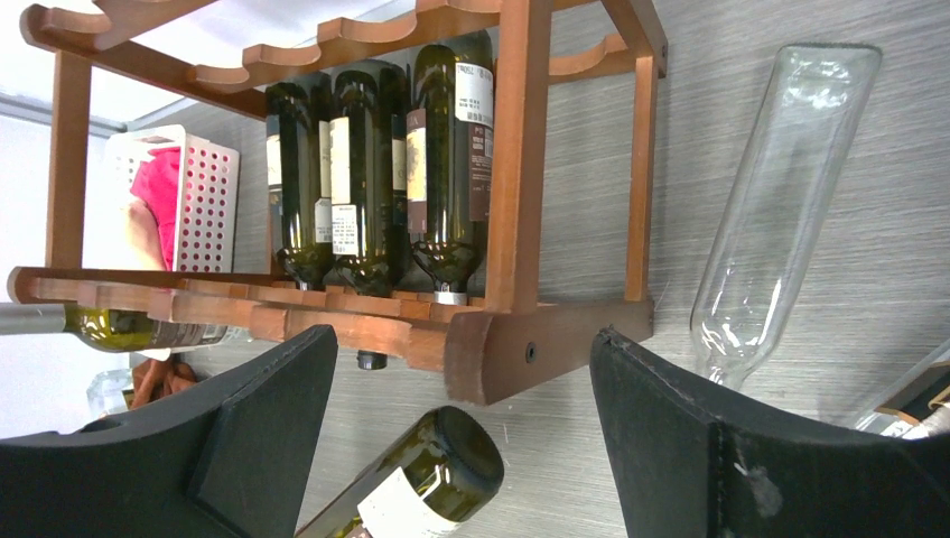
[request] remaining fingertip advance to the green wine bottle near <301, 95>? (Unit: inches) Tell me briefly.
[reply] About 14.4 inches, forward only.
[request] How far forward must the end effector still travel before its fingertips draw even with the scalloped rail near <351, 39>? (Unit: inches) Tell me briefly.
[reply] 11.2 inches more.
[request] What is the distance between the camera and the rack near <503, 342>? (Unit: inches) Tell me briefly.
[reply] Close to 6.5 inches.
[request] I need to line up with the green wine bottle near <301, 95>. How far sideways? (Unit: inches) Tell me briefly.
[reply] For the green wine bottle near <301, 95>: 6.4 inches left.
[request] Please say whether the rack lies to the right of the robot's hand. Write 1 for yes and 0 for no.
[reply] 1
